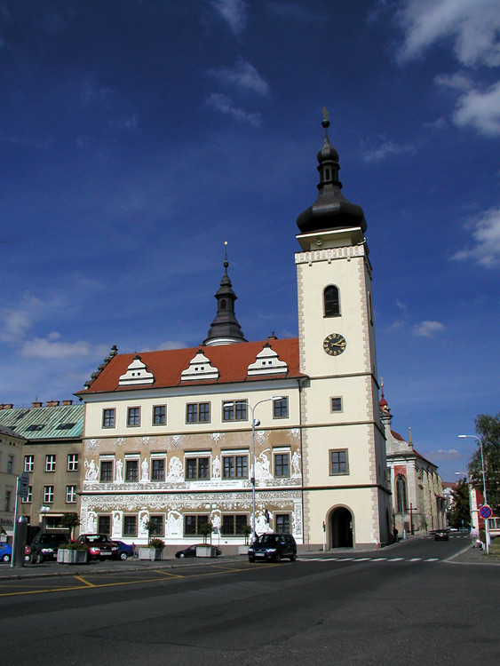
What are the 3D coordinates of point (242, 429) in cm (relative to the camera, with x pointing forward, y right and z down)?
(4800, -51, 694)

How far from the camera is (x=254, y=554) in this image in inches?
1282

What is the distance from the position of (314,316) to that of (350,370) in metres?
5.12

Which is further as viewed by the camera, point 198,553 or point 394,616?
point 198,553

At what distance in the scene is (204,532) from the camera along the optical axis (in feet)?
149

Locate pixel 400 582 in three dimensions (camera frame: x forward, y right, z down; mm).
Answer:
(19250, 4335, 7195)

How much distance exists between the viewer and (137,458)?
1976 inches

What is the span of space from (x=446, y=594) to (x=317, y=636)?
7.12m

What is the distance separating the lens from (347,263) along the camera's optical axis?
49.8m

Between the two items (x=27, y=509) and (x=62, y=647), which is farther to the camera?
(x=27, y=509)

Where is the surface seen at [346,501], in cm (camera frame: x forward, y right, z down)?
(4472, 650, 1129)

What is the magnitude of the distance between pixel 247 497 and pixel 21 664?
131 ft

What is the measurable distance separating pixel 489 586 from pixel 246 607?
788 cm

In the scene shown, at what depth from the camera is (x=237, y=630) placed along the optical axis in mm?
10117

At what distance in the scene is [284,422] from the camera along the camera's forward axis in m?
47.2

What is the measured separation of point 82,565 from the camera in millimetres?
29047

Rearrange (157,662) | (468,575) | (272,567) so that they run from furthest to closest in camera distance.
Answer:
(272,567), (468,575), (157,662)

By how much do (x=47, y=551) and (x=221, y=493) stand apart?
1493 cm

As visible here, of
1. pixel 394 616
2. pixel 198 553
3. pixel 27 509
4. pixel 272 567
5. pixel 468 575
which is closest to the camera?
pixel 394 616

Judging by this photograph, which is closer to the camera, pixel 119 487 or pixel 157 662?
pixel 157 662

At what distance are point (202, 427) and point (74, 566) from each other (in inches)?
876

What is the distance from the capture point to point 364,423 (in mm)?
45250

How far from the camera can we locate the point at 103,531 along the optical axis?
163ft
